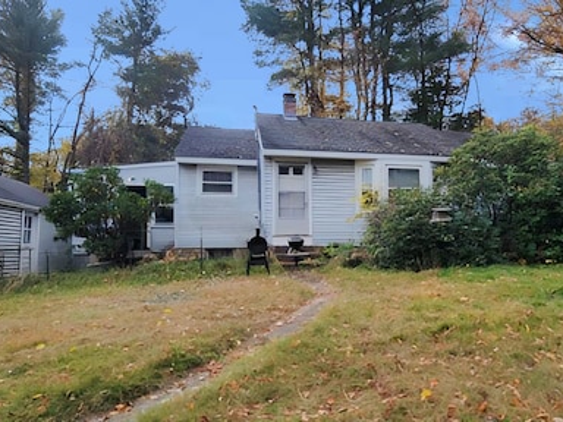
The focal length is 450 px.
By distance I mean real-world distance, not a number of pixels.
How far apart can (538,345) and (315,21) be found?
76.4 feet

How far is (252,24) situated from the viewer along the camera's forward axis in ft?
81.2

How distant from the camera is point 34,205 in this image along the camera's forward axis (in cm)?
1565

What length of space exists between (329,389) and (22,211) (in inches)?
555

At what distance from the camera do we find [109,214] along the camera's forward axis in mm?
12662

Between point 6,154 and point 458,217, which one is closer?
point 458,217

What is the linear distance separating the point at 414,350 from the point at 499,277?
4.61m

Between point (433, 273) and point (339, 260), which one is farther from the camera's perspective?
point (339, 260)

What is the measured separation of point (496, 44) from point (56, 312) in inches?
831

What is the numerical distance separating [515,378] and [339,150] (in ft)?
33.2

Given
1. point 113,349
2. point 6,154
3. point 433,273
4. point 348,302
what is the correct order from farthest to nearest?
point 6,154 → point 433,273 → point 348,302 → point 113,349

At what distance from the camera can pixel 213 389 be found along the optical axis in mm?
3844

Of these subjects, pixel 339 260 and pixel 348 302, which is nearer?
pixel 348 302

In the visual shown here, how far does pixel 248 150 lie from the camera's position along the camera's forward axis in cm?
1571

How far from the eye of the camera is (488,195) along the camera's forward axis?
11049 mm

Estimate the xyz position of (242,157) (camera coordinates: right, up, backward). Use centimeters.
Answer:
(-124, 176, -1486)

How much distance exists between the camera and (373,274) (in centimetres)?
980

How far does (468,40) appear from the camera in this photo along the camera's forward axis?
76.1 ft

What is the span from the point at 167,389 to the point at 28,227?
13.5m

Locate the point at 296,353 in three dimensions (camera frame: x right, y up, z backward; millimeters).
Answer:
(168, -1462, -4553)

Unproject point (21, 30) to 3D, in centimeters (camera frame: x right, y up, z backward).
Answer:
(-1304, 915, -2374)

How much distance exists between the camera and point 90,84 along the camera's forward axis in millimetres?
27403

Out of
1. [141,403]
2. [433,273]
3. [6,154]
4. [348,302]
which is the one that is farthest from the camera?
[6,154]
